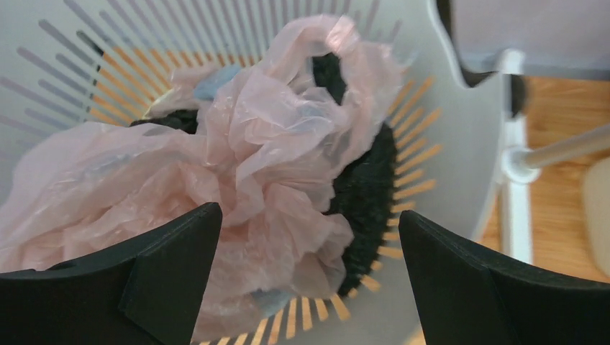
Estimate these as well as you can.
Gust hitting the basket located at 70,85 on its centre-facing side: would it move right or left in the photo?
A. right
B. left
B
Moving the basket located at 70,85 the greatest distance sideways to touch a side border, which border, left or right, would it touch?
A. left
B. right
B
